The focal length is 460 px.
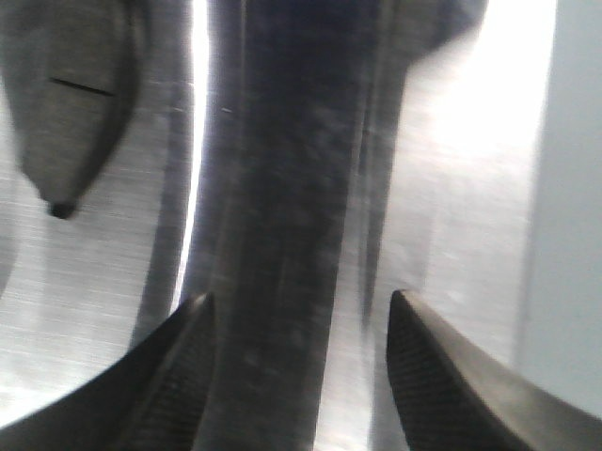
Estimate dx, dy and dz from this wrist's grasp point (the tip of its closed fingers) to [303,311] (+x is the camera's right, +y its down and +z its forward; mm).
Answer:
(1, 14, 82)

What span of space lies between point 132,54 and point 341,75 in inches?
3.71

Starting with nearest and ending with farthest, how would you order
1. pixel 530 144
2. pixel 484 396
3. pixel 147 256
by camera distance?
pixel 484 396
pixel 530 144
pixel 147 256

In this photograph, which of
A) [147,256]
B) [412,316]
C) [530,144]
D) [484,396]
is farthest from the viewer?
[147,256]

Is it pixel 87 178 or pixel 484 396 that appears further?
pixel 87 178

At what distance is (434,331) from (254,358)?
0.431 ft

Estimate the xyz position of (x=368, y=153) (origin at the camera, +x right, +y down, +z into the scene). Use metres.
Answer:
(0.030, -0.025, 0.205)

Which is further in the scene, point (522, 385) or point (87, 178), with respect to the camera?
point (87, 178)

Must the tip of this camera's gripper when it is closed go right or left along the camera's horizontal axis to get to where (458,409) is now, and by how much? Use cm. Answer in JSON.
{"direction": "right", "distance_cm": 2.6}

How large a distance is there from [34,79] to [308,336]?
0.178 metres

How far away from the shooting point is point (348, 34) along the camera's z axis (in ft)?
0.667

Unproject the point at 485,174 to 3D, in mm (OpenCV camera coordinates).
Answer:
(80, -16, 204)

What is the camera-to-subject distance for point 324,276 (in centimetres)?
20.5

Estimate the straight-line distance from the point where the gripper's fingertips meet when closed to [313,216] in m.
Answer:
0.087

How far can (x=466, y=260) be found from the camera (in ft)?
0.675

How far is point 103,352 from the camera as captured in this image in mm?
228

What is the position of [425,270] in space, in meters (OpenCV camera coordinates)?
(0.056, 0.027, 0.209)

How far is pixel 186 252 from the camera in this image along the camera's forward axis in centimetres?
22.2

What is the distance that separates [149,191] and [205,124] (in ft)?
0.136

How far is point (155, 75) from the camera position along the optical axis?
213 millimetres

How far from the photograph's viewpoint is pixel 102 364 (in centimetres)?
22.8

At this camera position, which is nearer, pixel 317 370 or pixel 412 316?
pixel 412 316

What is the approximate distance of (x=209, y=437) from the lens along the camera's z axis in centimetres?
22.0

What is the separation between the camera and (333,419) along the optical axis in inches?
8.54

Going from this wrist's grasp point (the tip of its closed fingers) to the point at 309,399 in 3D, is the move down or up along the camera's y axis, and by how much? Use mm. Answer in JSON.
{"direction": "down", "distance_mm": 56}

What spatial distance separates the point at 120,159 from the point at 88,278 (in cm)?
6.0

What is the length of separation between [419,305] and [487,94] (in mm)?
131
